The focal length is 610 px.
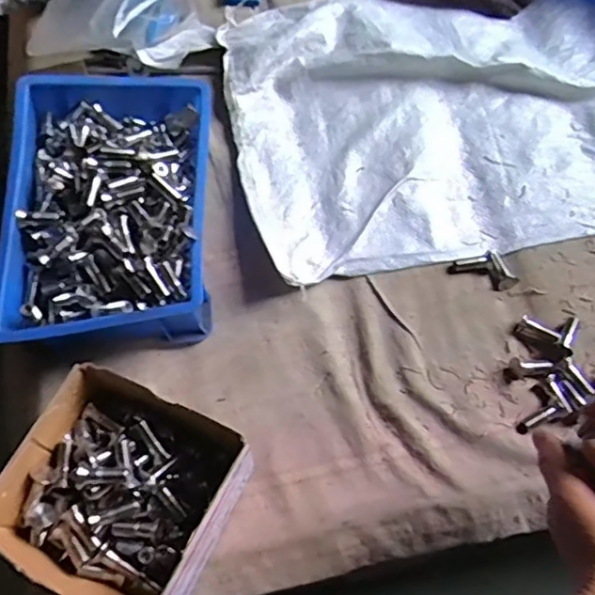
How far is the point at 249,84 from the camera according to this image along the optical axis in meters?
0.67

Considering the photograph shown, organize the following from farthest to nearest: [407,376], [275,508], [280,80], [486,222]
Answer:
1. [280,80]
2. [486,222]
3. [407,376]
4. [275,508]

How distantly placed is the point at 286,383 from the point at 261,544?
13.5cm

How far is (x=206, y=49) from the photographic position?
70.1 centimetres

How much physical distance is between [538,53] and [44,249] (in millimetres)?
569

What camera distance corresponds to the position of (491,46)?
681 mm

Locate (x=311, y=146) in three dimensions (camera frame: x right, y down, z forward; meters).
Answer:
(0.015, -0.160, 0.649)

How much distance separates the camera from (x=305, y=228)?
1.969 ft

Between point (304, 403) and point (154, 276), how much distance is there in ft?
0.55

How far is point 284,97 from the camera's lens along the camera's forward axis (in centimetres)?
68.0

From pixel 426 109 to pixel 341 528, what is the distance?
431 mm

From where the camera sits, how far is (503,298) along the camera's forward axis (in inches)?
22.33

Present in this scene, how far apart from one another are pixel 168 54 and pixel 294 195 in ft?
0.78

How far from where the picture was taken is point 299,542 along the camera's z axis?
18.54 inches

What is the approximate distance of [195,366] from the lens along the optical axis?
541mm

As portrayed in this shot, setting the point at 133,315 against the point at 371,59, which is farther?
the point at 371,59

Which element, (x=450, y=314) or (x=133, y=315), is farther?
(x=450, y=314)

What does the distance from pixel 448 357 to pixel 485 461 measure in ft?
0.31

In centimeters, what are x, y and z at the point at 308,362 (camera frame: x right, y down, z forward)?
(1.0, 5.8, 54.2)

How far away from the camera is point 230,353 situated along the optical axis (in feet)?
1.79

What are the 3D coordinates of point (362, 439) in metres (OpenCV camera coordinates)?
(0.054, 0.119, 0.511)

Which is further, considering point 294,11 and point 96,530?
point 294,11

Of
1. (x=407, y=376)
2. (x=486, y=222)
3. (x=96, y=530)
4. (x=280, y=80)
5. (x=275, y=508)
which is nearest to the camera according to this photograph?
(x=96, y=530)
